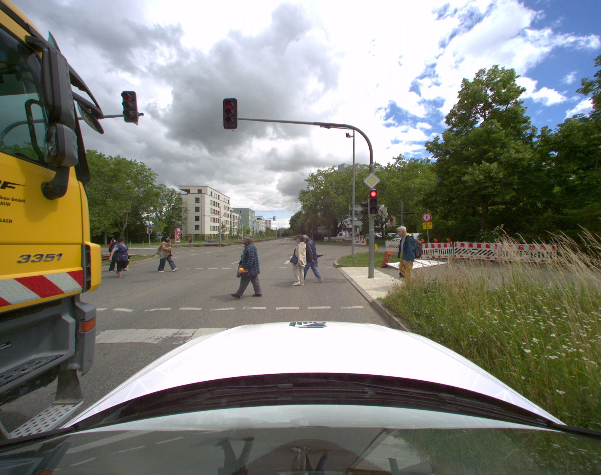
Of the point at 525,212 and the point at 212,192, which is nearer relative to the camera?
the point at 525,212

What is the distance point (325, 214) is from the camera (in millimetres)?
49032

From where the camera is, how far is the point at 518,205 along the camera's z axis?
1477 centimetres

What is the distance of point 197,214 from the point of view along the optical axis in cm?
7145

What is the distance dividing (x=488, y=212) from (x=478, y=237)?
86.3 inches

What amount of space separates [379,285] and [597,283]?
437 cm

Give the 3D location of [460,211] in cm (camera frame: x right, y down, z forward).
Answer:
(1288, -198, 1865)

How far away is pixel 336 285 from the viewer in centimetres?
708

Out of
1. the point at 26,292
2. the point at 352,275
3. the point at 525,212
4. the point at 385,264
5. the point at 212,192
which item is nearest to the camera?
the point at 26,292

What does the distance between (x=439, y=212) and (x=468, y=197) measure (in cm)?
652

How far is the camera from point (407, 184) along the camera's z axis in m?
30.9

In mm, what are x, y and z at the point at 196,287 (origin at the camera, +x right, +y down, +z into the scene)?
(-3426, 1586, 7081)

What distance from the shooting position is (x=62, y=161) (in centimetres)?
141

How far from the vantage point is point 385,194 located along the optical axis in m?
34.5

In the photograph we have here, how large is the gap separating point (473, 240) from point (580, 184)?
18.8 feet

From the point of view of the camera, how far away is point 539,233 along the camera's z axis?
39.4ft

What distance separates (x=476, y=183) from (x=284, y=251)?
1600cm

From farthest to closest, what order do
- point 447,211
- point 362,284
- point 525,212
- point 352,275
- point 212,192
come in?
point 212,192 > point 447,211 > point 525,212 > point 352,275 > point 362,284

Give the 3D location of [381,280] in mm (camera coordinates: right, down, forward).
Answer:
(2485, 1420, 7310)

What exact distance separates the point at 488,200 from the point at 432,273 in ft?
49.5

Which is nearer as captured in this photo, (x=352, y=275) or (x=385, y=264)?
(x=352, y=275)

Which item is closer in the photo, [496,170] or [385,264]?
[385,264]

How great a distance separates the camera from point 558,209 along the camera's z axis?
12235 millimetres
